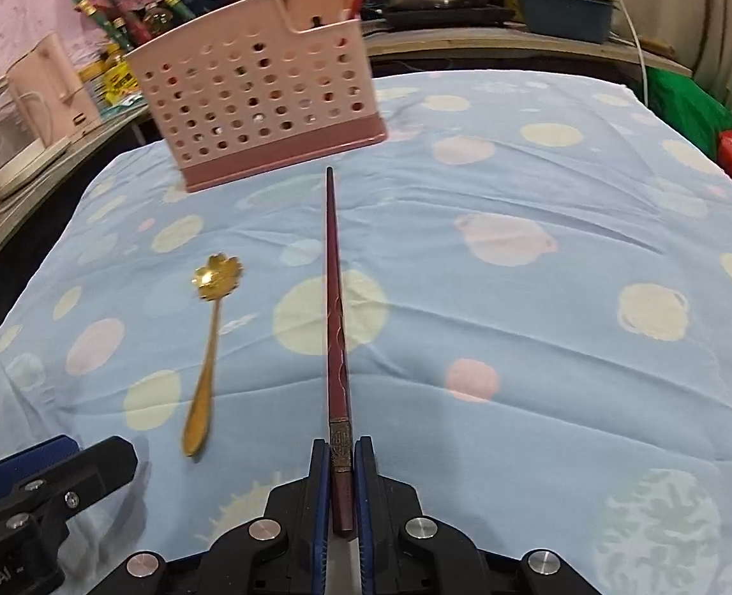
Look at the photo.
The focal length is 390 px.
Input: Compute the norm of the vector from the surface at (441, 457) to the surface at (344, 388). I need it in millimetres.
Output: roughly 43 mm
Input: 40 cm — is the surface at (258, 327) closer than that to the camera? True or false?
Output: true
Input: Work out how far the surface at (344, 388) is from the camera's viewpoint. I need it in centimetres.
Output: Close to 14.0 cm.
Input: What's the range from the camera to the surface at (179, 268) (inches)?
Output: Depth: 9.2 in.
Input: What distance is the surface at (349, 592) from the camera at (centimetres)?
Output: Estimated at 9.1 cm.
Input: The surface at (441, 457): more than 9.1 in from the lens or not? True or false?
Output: false
